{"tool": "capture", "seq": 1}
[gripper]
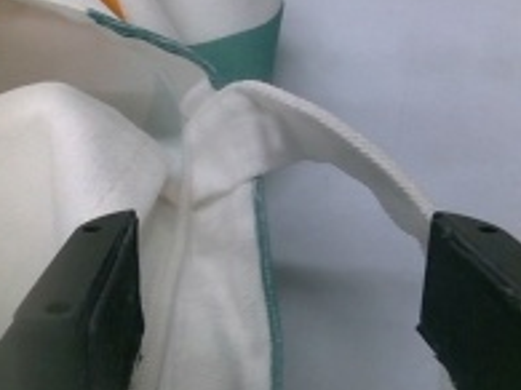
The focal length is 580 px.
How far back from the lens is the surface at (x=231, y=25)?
About 0.21m.
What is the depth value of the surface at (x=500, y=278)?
About 0.08m.
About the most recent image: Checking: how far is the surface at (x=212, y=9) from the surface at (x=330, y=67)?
About 0.06m.
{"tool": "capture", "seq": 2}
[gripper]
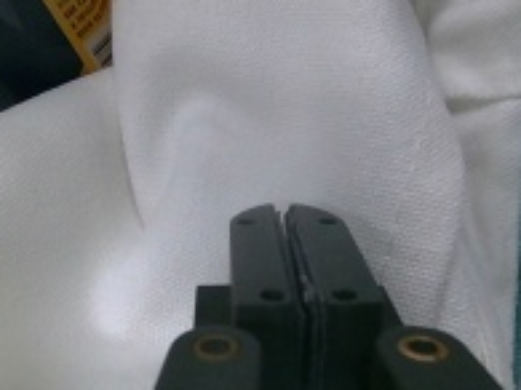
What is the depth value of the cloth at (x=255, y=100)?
About 0.11m.
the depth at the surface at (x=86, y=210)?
About 0.12m.
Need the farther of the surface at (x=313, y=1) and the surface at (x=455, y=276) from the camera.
The surface at (x=313, y=1).
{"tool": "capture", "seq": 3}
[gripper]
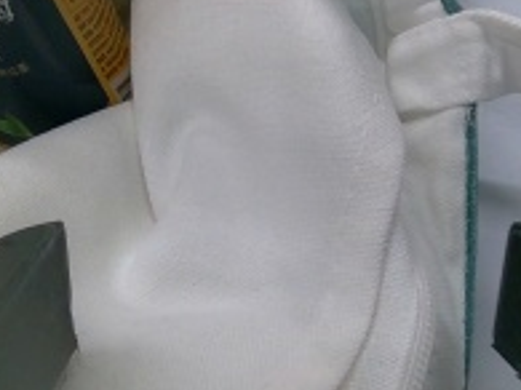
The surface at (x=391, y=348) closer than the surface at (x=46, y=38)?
Yep.
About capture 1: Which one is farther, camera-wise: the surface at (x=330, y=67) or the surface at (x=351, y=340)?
The surface at (x=330, y=67).
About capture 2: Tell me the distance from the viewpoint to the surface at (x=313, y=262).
About 0.08m.
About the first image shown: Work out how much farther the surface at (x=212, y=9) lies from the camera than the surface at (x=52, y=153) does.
About 0.08m.
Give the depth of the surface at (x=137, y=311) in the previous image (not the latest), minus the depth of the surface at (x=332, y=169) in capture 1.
-0.11m.
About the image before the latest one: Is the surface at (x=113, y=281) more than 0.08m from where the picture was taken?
Yep.
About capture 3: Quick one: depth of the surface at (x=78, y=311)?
About 0.13m.
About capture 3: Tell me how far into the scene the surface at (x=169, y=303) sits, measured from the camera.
About 0.13m.
